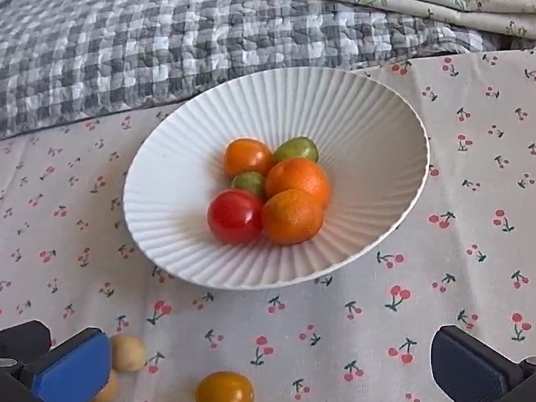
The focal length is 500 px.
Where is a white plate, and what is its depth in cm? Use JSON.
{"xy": [370, 136], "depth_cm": 36.4}
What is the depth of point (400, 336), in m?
0.283
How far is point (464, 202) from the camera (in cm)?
33.7
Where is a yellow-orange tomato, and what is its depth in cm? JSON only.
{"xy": [224, 394], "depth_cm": 26.0}
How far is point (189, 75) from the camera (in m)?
0.475
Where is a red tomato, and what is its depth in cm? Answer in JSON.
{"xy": [236, 221], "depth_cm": 31.5}
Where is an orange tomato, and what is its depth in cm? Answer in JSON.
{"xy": [291, 215], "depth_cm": 29.9}
